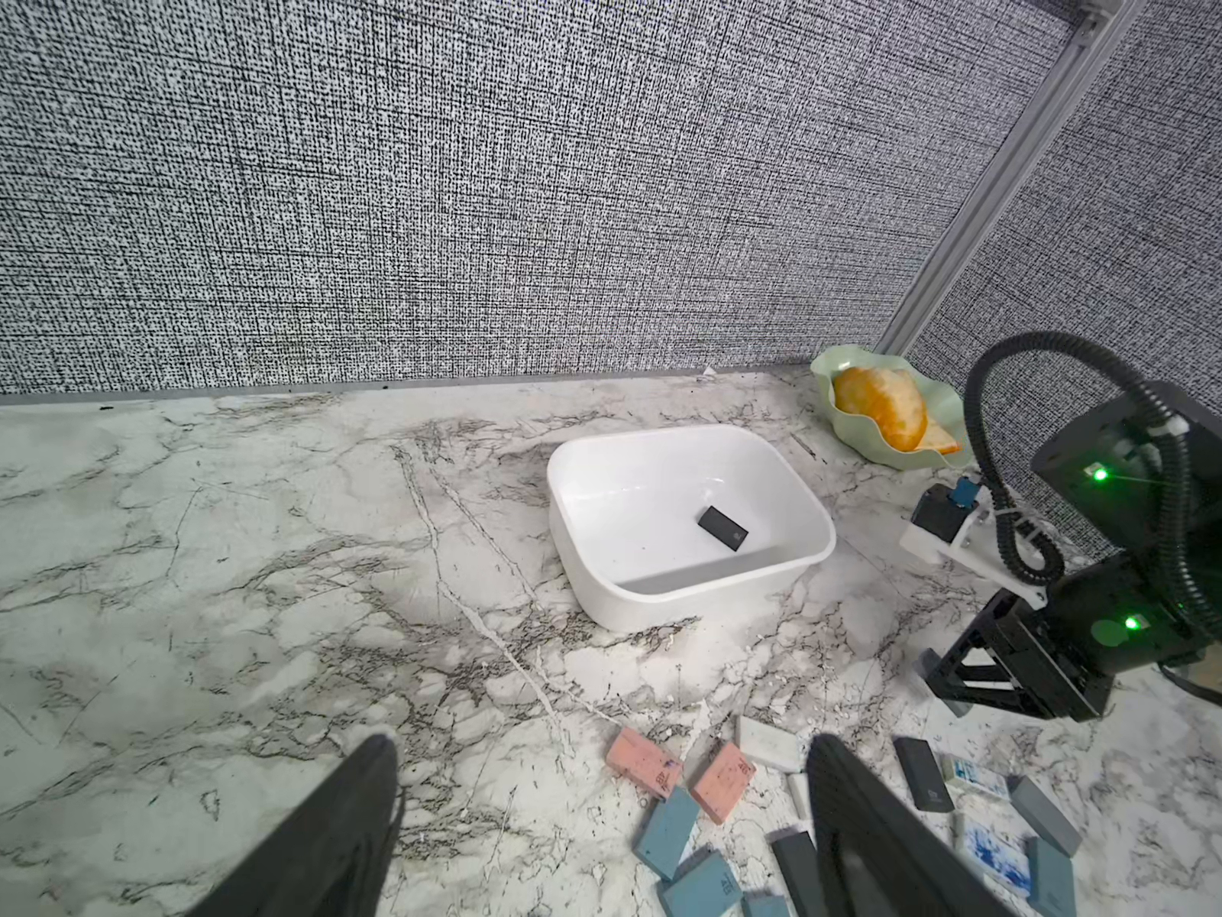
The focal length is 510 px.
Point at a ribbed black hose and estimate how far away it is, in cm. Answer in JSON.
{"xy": [1174, 507], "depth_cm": 25.0}
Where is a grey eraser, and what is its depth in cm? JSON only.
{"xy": [1042, 813], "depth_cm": 36.9}
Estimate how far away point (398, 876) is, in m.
0.27
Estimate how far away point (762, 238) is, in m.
0.65
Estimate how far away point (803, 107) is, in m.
0.56
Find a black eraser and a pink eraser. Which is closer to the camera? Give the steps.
Black eraser: pixel (914, 753), depth ≈ 37.9 cm
Pink eraser: pixel (725, 778), depth ≈ 33.6 cm
Comparison: 33.6 < 37.9
Closer to the camera: pink eraser
